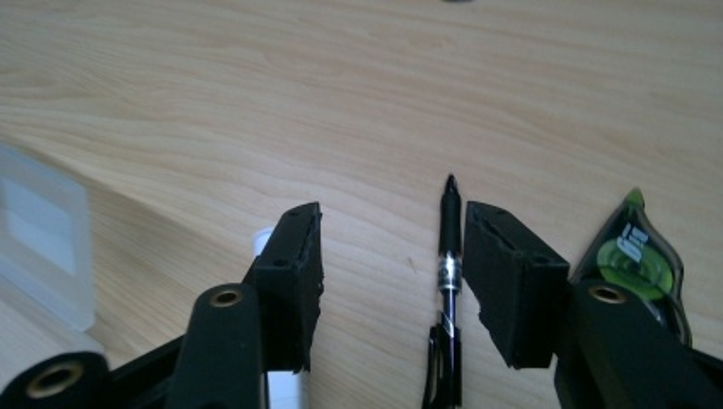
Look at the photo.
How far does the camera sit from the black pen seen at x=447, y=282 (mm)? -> Approximately 180 mm
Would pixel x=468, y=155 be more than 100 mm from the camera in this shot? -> Yes
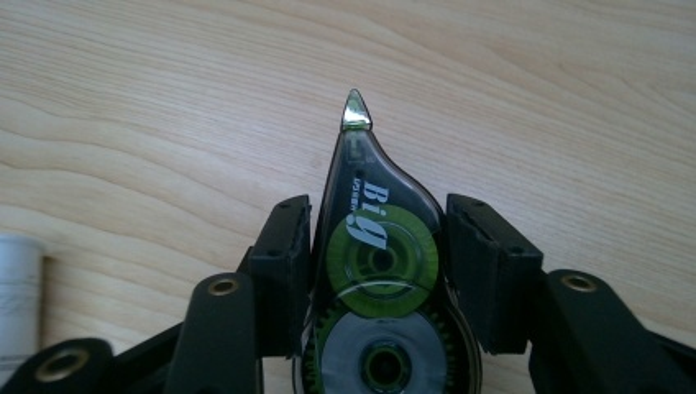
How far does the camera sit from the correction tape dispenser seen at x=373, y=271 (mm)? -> Approximately 85 mm
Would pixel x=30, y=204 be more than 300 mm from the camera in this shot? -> No
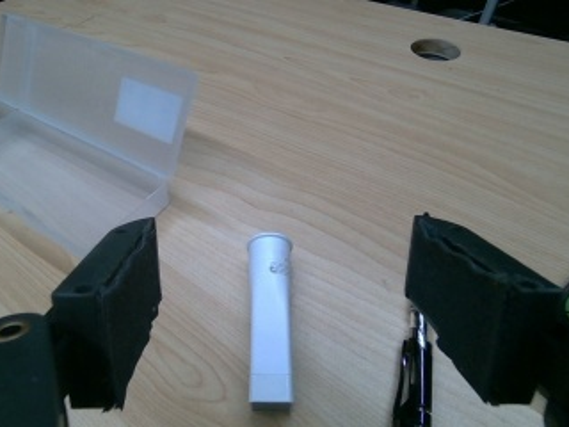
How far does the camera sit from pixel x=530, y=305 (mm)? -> Approximately 70 mm
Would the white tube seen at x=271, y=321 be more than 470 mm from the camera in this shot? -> No
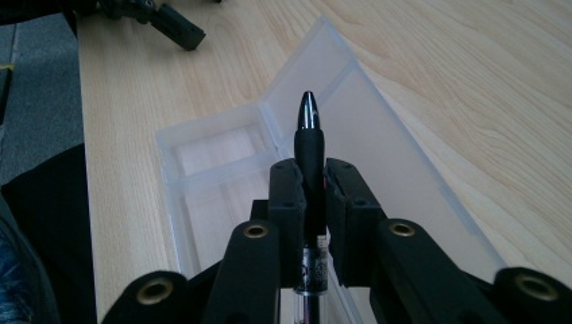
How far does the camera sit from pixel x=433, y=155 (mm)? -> Approximately 205 mm
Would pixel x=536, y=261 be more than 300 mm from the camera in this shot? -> No
